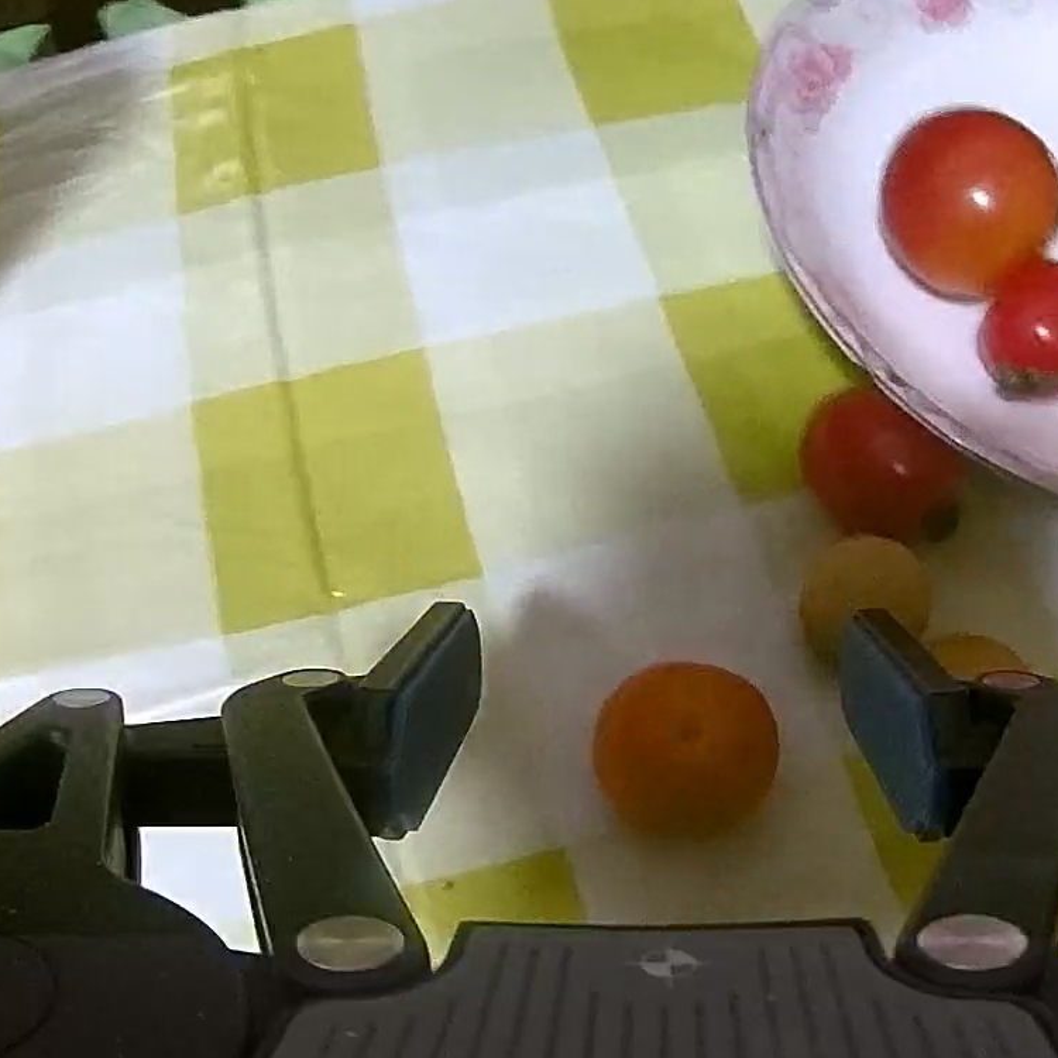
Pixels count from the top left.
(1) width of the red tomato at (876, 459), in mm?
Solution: It measures about 37 millimeters.
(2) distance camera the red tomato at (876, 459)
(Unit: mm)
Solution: Roughly 207 millimeters.
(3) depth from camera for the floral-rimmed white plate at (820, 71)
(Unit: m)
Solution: The camera is 0.259 meters from the floral-rimmed white plate at (820, 71).
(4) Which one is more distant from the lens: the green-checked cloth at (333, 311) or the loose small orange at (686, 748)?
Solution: The green-checked cloth is deeper.
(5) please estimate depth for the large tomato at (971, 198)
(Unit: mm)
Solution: Roughly 221 millimeters from the viewpoint.
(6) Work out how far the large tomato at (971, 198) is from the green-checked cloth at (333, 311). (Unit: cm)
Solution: 14.8 centimeters or so.
